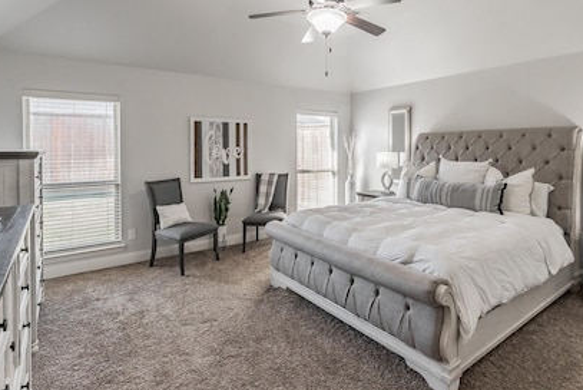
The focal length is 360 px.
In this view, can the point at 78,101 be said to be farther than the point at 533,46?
Yes

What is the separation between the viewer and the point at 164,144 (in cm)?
485

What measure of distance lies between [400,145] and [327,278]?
3283 millimetres

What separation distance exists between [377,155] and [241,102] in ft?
7.29

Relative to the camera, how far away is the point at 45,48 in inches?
155

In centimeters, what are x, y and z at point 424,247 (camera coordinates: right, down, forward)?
(89, 34, 238)

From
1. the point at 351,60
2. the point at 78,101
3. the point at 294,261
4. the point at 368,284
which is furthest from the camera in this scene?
the point at 351,60

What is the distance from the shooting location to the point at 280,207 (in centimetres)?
556

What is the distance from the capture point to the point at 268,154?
5.72 metres

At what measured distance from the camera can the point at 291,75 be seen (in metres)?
5.47

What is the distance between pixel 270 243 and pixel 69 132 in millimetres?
2853

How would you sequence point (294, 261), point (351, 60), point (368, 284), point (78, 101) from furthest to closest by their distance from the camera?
1. point (351, 60)
2. point (78, 101)
3. point (294, 261)
4. point (368, 284)

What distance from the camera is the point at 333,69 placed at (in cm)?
565

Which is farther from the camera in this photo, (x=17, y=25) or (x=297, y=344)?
(x=17, y=25)

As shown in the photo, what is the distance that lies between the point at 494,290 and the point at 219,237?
145 inches

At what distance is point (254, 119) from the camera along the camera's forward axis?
5.51 m

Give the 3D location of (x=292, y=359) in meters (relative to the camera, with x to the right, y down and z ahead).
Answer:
(0.03, 1.10, 2.62)

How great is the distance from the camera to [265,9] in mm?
3926

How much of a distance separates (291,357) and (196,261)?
241 cm

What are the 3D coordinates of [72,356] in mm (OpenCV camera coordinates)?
(-1497, 1089, 2803)

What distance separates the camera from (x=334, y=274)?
2.91m

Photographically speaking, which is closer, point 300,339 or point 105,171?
point 300,339

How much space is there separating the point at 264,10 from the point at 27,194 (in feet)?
9.37
